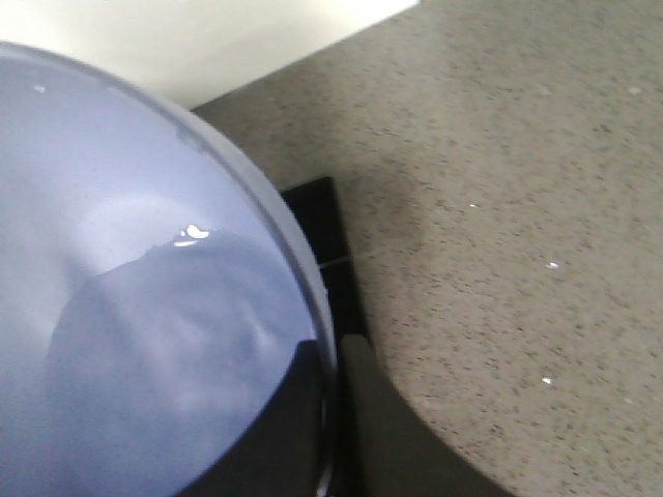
Looking through the camera, pixel (x=406, y=32) is about 40 cm away.
Out of pixel (x=104, y=269) and pixel (x=248, y=481), the one further from the camera is pixel (x=104, y=269).
When pixel (x=629, y=198) and pixel (x=283, y=321) are compared by camera distance, the farther is pixel (x=629, y=198).
Relative to the camera, pixel (x=193, y=430) sits at a depth of 15 cm.
From where the picture was taken, pixel (x=212, y=309) is about 16 cm away.
Taking depth into account, pixel (x=104, y=269) and pixel (x=248, y=481) are 12 cm apart.
